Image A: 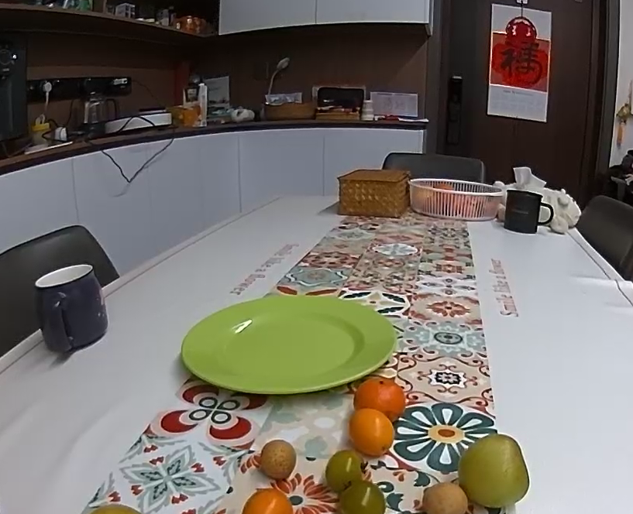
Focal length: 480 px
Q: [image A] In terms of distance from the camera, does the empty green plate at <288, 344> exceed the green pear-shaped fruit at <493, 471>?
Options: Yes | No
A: Yes
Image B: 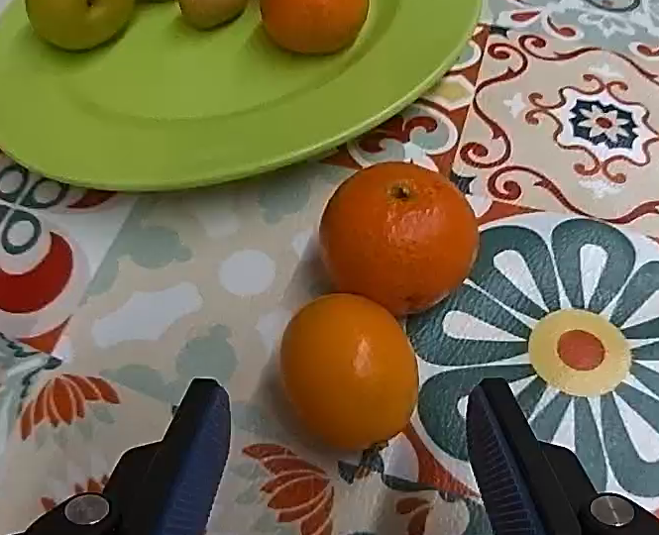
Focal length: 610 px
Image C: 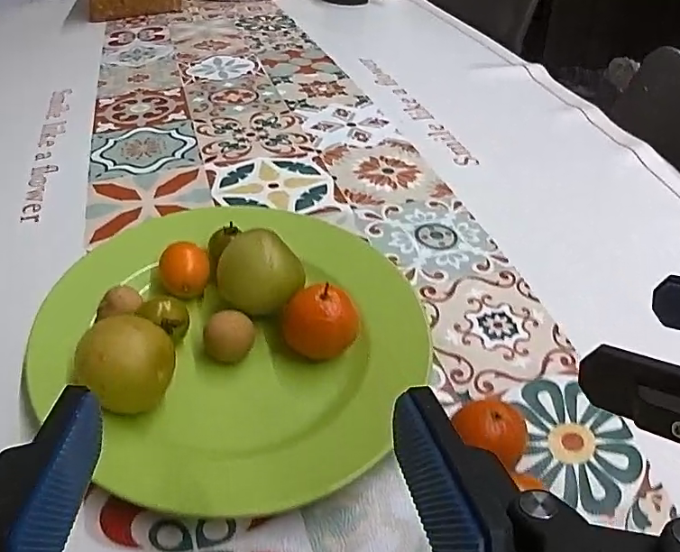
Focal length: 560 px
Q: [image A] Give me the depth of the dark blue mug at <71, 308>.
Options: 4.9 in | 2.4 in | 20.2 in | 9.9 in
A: 20.2 in
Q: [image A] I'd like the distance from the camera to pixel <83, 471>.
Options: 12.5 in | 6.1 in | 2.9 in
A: 12.5 in
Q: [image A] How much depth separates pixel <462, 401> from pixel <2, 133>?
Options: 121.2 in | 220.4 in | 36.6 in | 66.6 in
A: 36.6 in
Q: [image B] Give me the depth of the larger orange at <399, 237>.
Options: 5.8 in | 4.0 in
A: 5.8 in
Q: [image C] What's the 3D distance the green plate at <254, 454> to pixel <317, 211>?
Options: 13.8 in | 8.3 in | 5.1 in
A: 8.3 in
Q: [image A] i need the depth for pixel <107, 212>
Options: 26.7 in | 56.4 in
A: 56.4 in
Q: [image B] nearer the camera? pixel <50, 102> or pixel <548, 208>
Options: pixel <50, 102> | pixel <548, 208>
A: pixel <548, 208>
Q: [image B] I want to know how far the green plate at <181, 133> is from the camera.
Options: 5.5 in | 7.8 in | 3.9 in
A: 7.8 in
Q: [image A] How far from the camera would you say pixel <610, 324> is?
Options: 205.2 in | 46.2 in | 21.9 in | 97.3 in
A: 21.9 in
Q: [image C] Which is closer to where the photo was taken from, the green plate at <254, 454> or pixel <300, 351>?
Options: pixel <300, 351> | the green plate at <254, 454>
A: the green plate at <254, 454>
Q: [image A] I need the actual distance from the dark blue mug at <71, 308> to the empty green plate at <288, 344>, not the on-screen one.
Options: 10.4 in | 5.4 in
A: 10.4 in
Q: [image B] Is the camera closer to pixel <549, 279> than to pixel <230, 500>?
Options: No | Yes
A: No
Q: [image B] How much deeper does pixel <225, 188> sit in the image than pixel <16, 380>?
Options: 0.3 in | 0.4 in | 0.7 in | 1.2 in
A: 1.2 in
